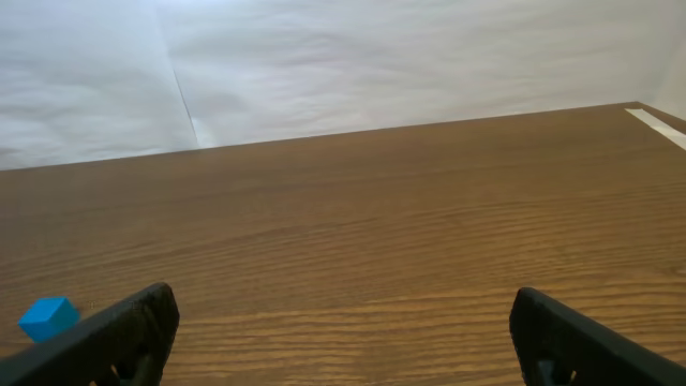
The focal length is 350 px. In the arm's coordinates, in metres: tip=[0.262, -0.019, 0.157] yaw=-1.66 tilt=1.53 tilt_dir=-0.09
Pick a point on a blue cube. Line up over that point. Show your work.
Blue cube: at (48, 315)
Where the gripper would land: below the picture
Gap right in the picture ≈ -0.269 m
Gap up in the picture ≈ 0.130 m
Picture right, in the arm's axes = (cos(yaw), sin(yaw)) = (cos(-1.66), sin(-1.66)) = (-0.089, -0.996)
Picture up, in the arm's axes = (-sin(yaw), cos(yaw)) = (0.996, -0.089)
Move = gap right × picture right + gap up × picture up = -0.269 × (-0.089, -0.996) + 0.130 × (0.996, -0.089) = (0.153, 0.256) m
Goal = tip + move = (0.262, -0.019) + (0.153, 0.256) = (0.415, 0.237) m
Distance to move = √(0.153² + 0.256²) = 0.298 m
Lined up before moving (within 0.02 m)? 0.298 ≥ 0.02, so no
